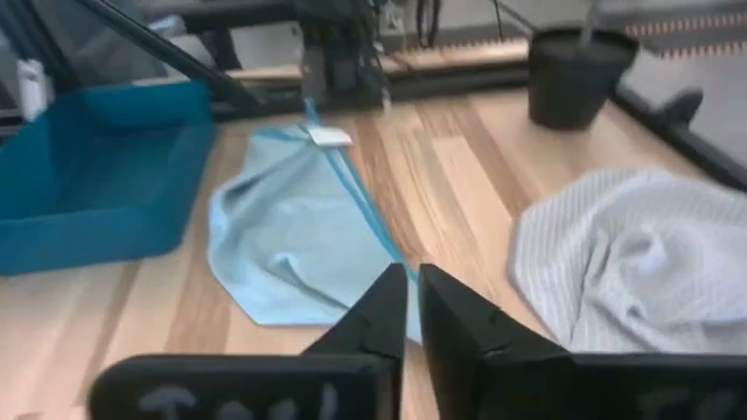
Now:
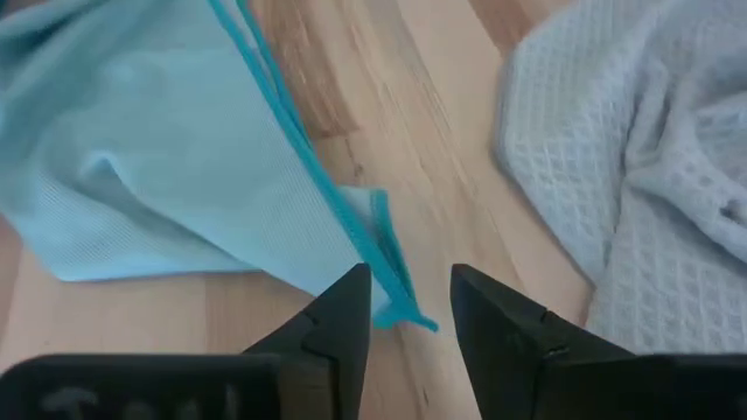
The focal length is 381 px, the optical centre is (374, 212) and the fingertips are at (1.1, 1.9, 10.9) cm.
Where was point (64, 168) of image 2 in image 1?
[262, 260]
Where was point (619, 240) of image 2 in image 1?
[578, 326]
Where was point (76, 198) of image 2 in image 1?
[269, 278]
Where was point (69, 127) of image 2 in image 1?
[262, 237]
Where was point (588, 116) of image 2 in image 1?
[561, 259]
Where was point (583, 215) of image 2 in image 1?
[558, 311]
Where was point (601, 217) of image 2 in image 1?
[569, 314]
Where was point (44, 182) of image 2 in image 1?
[252, 267]
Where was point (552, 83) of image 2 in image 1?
[541, 239]
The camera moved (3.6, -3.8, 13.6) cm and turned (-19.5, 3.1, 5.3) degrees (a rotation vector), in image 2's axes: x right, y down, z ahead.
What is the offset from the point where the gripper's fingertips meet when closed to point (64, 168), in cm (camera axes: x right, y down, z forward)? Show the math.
Same point in image 1: (262, 260)
Lens distortion: small
With the camera's turn undone = (262, 260) rotated by (19.5, -3.1, -5.3) degrees = (237, 140)
Disparity in x = 237 - 64 = 173 px
Pixels from centre = 237 - 374 = -137 px
Depth = (focal length · move right - pixels from centre · move ahead) / disparity = (381 · 3.6 - (-137) · 13.6) / 173 = (1371.6 - (-1863.2)) / 173 = 3234.8 / 173 = 18.7 cm
Right of the camera ≈ -15.4 cm
Down from the camera ≈ -2.2 cm
From the fingertips = (right, down, depth) - fingertips = (-15.4, -2.2, 18.7) - (1.1, 1.9, 10.9) = (-16.5, -4.1, 7.8) cm
Would the fingertips close on that exact spot? no
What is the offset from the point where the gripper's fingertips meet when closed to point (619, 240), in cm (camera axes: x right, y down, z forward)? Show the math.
Same point in image 1: (578, 326)
Lens distortion: small
With the camera's turn undone = (578, 326) rotated by (19.5, -3.1, -5.3) degrees = (549, 175)
Disparity in x = 549 - 619 = -70 px
Pixels from centre = 549 - 374 = 175 px
Depth = (focal length · move right - pixels from centre · move ahead) / disparity = (381 · 3.6 - 175 · 13.6) / (-70) = (1371.6 - 2380) / (-70) = -1008.4 / (-70) = 14.4 cm
Right of the camera = (x - centre x) · depth / focal length = (619 - 374) · 14.4 / 381 = 9.3 cm
Down from the camera = (y - centre y) · depth / focal length = (240 - 212) · 14.4 / 381 = 1.1 cm
From the fingertips = (right, down, depth) - fingertips = (9.3, 1.1, 14.4) - (1.1, 1.9, 10.9) = (8.2, -0.8, 3.5) cm
Would the fingertips close on that exact spot? no
